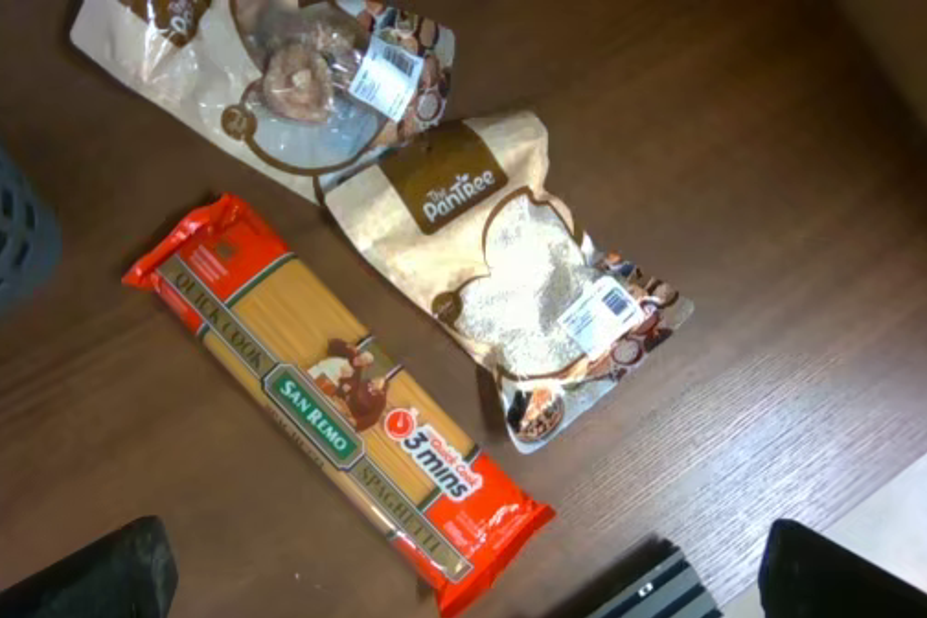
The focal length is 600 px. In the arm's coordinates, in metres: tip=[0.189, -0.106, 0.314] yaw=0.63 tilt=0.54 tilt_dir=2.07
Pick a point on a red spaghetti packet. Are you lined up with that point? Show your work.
Red spaghetti packet: at (427, 486)
Where the gripper would land: (433, 432)
Offset right in the image ≈ -0.003 m
Offset up in the image ≈ -0.034 m
Image right, in the arm's axes = (cos(yaw), sin(yaw)) = (cos(0.63), sin(0.63)) = (0.808, 0.589)
Image up, in the arm's axes = (-sin(yaw), cos(yaw)) = (-0.589, 0.808)
Move = offset right × image right + offset up × image up = -0.003 × (0.808, 0.589) + (-0.034) × (-0.589, 0.808) = (0.018, -0.029) m
Goal = tip + move = (0.189, -0.106) + (0.018, -0.029) = (0.207, -0.135) m
Distance to move = √(0.018² + (-0.029)²) = 0.034 m
Lined up (within 0.02 m)? 0.034 ≥ 0.02, so no
